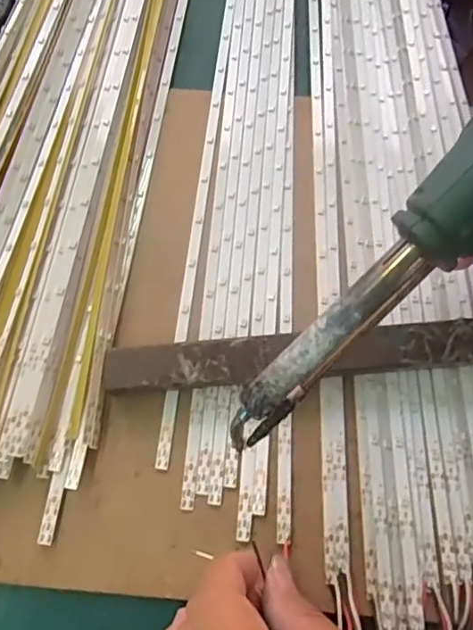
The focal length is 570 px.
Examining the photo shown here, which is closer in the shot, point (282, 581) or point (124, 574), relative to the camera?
point (282, 581)

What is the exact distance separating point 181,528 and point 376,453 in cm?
9.4

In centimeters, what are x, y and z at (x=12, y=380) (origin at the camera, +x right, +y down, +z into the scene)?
(-10.3, 3.0, 26.1)

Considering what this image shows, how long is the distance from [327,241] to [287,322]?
50 millimetres

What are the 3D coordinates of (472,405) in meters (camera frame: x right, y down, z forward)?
(0.111, 0.042, 0.275)

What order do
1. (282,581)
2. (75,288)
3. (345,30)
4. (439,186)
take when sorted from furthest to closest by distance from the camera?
(345,30) > (75,288) > (282,581) > (439,186)

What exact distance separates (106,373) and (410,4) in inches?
11.24

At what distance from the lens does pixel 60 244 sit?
0.282 metres

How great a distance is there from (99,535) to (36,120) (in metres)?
0.215

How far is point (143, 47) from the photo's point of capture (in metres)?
0.325

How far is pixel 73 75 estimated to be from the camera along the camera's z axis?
31.0 centimetres

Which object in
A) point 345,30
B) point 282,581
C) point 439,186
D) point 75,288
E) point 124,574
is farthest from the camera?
point 345,30

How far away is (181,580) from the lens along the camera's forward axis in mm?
250

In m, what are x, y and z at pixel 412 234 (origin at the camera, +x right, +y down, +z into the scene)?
(0.058, -0.027, 0.189)

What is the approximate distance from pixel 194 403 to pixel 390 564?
0.109 m

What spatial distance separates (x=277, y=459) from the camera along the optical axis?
0.266 m

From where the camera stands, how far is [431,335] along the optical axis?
26.7 cm

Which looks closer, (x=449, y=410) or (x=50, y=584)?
(x=50, y=584)

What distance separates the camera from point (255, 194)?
12.08 inches

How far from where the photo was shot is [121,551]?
0.833 ft

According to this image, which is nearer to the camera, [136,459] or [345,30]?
[136,459]

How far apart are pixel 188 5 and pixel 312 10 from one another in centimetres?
7.8

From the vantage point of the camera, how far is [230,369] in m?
0.261
